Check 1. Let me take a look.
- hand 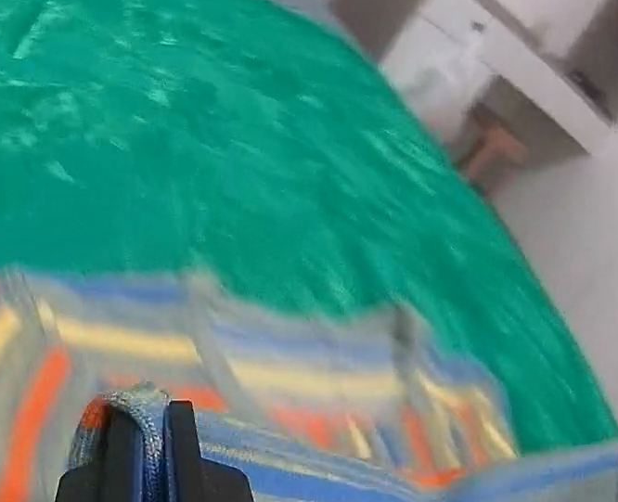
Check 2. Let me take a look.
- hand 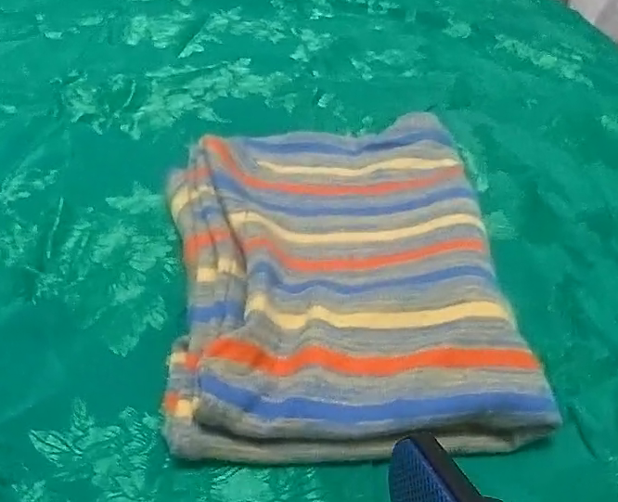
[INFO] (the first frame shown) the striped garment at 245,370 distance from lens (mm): 265
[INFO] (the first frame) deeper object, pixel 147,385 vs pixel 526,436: pixel 526,436
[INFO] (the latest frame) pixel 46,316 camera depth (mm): 251
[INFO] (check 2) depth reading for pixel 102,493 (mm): 190
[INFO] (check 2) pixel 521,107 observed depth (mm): 482
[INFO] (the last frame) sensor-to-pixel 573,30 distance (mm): 684
